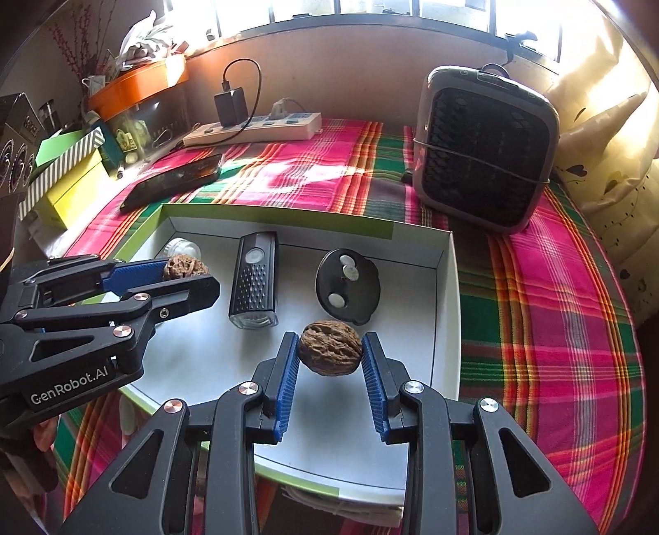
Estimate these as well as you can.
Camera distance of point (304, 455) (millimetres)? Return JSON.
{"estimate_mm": 102}
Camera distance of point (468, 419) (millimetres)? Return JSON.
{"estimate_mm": 64}
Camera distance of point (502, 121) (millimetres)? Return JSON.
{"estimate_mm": 122}
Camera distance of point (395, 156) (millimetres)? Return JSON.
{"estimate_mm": 293}
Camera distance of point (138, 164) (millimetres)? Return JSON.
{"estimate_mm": 404}
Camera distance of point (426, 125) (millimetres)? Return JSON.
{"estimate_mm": 160}
